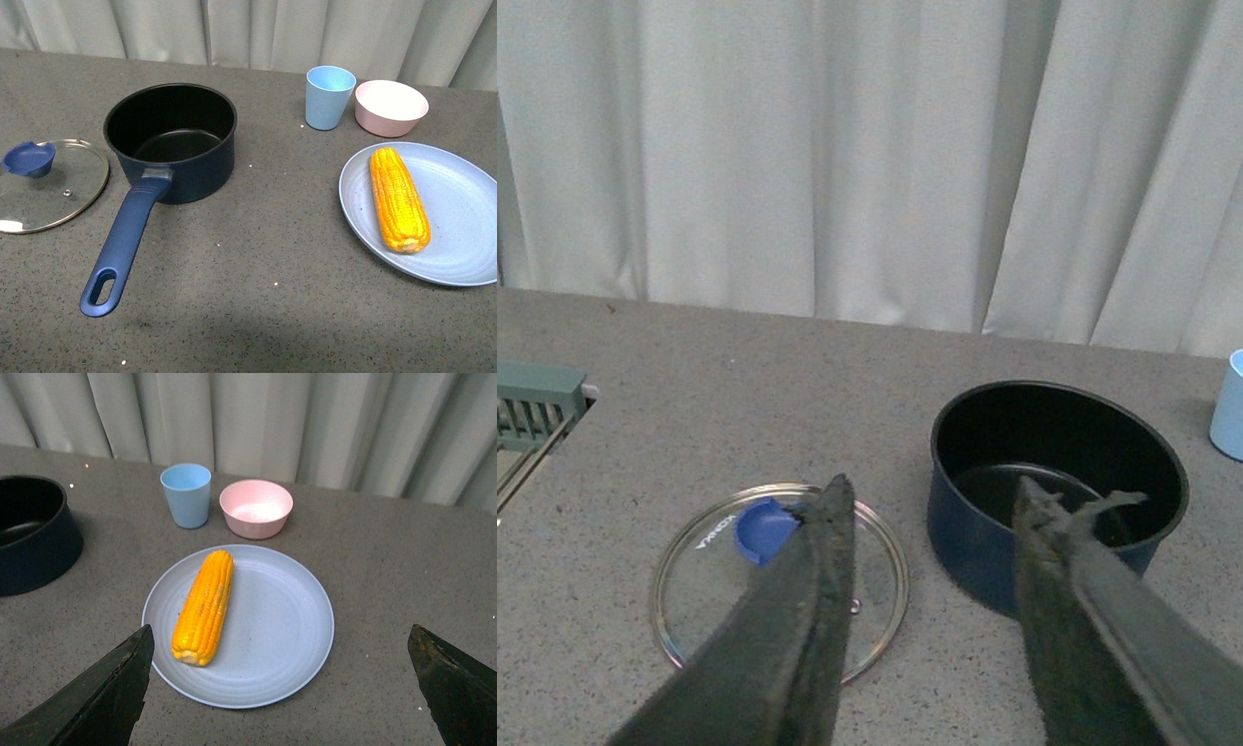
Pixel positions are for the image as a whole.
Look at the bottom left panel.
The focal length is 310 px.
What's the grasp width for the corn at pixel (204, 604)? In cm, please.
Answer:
4.8cm
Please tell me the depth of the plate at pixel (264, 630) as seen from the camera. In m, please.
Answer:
0.381m
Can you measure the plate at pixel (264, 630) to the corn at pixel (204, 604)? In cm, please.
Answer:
8.5cm
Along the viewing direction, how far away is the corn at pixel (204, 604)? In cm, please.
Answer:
34.7cm
